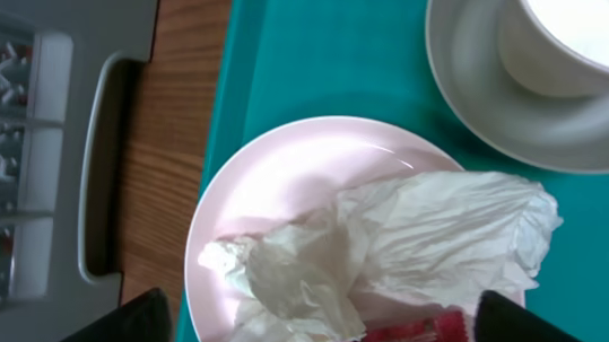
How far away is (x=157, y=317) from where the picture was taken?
0.086m

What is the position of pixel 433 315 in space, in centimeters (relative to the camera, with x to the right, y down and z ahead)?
(6.7, 7.6, 18.7)

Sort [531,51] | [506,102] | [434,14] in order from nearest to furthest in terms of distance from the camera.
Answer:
[531,51] → [434,14] → [506,102]

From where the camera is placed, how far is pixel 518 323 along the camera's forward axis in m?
0.071

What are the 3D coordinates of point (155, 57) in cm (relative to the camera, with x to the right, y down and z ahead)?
(-10.4, -7.9, 26.0)

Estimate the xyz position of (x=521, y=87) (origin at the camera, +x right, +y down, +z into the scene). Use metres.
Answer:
(0.105, -0.041, 0.173)

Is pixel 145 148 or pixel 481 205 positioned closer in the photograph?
pixel 481 205

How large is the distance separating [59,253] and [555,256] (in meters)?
0.282

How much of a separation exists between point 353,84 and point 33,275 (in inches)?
8.61

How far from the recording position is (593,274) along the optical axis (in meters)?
0.174

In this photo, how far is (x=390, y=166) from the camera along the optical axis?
0.193m

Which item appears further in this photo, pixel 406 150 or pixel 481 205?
pixel 406 150

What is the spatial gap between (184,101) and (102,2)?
7.2 cm

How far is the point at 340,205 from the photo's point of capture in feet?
0.660

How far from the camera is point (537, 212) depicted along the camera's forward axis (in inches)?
5.94

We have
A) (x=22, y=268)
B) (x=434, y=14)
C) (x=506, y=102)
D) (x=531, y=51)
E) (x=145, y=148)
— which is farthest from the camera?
(x=145, y=148)

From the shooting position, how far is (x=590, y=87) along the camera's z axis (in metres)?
0.121

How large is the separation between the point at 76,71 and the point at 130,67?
0.049 metres

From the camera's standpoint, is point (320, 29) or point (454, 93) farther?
point (320, 29)

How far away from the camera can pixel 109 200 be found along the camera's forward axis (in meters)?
0.271

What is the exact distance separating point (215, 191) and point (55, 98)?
10.2cm

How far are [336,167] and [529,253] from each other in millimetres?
102

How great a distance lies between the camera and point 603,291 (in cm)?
17.3
